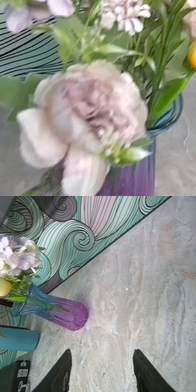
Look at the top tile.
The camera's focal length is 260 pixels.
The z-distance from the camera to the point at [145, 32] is 23.2 cm.
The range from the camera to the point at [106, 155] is 13.7 cm.
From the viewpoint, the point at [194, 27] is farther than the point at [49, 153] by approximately 7.7 cm.
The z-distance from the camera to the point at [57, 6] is 21.1 cm.
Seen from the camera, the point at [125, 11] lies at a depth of 21.7 cm.
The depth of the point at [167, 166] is 47.3 cm.
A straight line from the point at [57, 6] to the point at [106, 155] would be 12.3 cm long.
